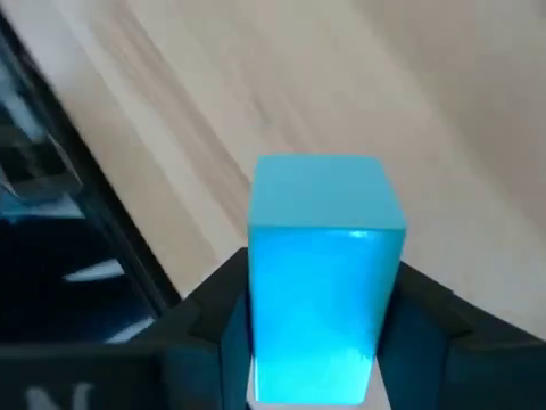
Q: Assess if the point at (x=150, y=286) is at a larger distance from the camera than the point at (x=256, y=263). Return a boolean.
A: True
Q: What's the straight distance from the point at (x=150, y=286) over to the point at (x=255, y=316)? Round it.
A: The real-world distance between the point at (x=150, y=286) and the point at (x=255, y=316) is approximately 19 cm.
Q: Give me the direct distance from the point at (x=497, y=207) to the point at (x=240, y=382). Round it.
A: As the crow flies, the point at (x=497, y=207) to the point at (x=240, y=382) is 13 cm.
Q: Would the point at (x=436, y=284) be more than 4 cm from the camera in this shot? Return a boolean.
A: True
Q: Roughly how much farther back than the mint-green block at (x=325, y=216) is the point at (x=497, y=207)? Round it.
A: From the camera, the point at (x=497, y=207) is more distant than the mint-green block at (x=325, y=216) by 8 cm.
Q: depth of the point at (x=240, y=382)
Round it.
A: By my estimate, the point at (x=240, y=382) is 8 cm from the camera.
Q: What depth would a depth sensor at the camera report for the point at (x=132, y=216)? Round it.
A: From the lens, the point at (x=132, y=216) is about 26 cm away.
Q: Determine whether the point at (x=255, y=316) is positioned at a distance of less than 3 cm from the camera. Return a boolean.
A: False
